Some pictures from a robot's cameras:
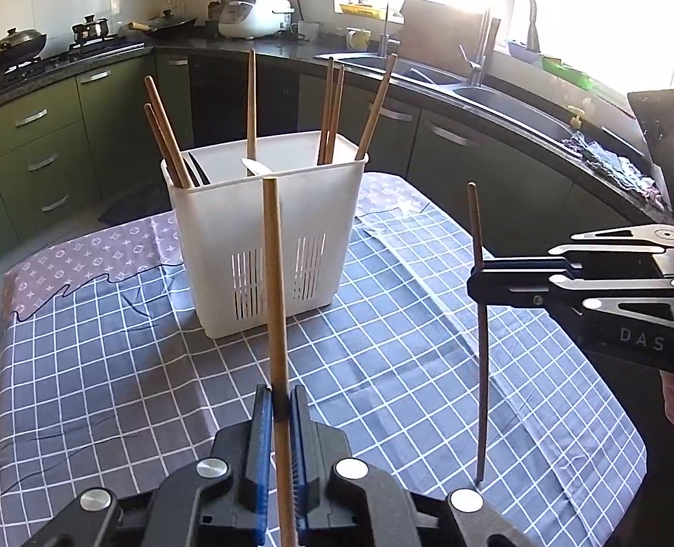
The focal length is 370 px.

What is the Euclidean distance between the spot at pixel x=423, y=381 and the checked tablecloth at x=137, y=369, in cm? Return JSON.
{"result_cm": 25.5}
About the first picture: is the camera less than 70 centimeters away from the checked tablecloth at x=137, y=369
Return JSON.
{"result": true}
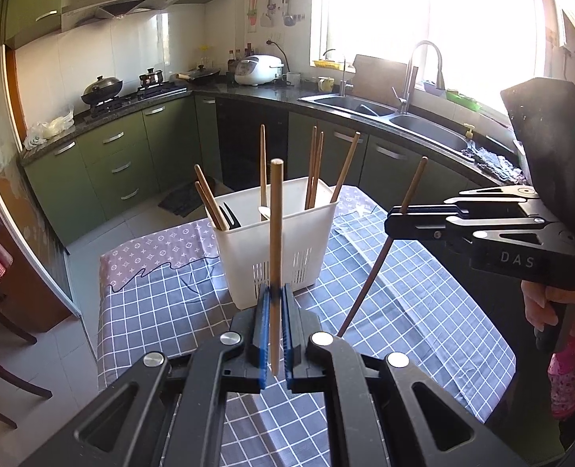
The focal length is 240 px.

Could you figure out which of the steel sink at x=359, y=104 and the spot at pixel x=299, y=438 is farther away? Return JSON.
{"result": "steel sink at x=359, y=104"}
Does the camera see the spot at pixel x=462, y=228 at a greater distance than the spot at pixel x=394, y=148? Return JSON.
{"result": false}
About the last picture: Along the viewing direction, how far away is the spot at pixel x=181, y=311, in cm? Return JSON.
{"result_cm": 32.7}
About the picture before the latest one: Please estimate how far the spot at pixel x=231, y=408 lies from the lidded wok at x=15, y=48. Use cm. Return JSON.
{"result_cm": 171.9}
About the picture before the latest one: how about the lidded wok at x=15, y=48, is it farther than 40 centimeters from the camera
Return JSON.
{"result": true}
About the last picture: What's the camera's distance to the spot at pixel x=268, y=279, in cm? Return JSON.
{"result_cm": 31.0}
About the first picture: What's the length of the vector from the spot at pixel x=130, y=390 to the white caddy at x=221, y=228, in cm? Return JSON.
{"result_cm": 16.1}
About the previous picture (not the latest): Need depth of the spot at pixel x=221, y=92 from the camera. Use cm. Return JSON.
{"result_cm": 124.0}
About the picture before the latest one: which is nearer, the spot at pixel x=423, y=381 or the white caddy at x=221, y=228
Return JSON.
{"result": "white caddy at x=221, y=228"}
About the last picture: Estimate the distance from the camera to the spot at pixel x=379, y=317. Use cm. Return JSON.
{"result_cm": 33.3}
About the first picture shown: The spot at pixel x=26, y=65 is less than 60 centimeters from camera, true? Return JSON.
{"result": false}
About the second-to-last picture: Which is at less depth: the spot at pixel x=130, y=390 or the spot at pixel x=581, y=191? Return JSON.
{"result": "spot at pixel x=130, y=390"}
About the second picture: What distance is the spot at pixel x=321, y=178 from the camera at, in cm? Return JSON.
{"result_cm": 110.3}
